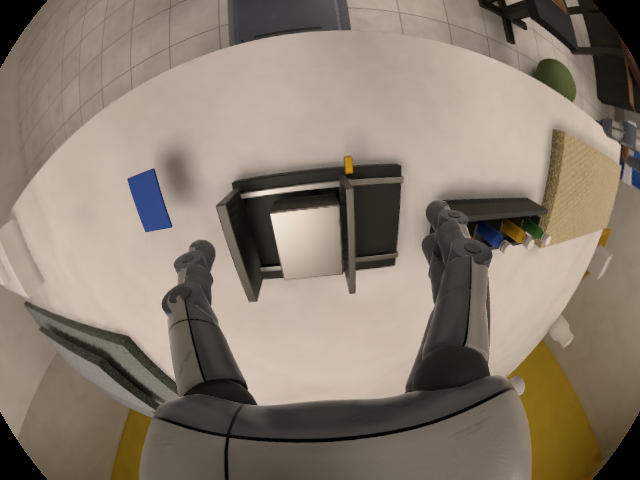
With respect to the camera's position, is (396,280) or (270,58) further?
(396,280)

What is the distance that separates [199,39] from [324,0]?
2.183ft

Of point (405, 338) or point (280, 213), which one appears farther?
point (405, 338)

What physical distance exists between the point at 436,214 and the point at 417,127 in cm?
24.6

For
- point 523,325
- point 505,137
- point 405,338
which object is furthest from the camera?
point 523,325

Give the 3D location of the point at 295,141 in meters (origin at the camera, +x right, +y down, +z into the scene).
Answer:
(-0.035, -0.139, 0.286)

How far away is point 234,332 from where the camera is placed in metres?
0.487

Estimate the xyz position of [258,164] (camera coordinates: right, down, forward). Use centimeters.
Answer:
(-9.0, -11.1, 30.0)

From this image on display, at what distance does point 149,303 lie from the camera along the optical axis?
1.445 feet

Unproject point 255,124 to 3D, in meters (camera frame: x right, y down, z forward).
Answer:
(-0.091, -0.163, 0.270)

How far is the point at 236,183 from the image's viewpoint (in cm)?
29.4

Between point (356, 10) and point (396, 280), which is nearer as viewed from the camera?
point (396, 280)

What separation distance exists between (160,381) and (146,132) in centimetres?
94.8

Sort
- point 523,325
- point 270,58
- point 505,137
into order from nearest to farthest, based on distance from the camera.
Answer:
point 270,58 < point 505,137 < point 523,325

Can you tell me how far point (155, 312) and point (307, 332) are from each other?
0.422 m

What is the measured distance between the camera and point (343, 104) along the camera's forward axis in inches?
10.32

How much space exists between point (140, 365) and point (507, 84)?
53.43 inches

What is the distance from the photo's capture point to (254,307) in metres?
0.441

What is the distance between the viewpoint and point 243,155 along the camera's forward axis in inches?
11.47

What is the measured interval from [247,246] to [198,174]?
14.3 cm

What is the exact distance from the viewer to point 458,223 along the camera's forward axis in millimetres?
89

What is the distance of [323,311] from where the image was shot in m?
0.453

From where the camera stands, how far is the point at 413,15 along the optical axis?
0.615 metres
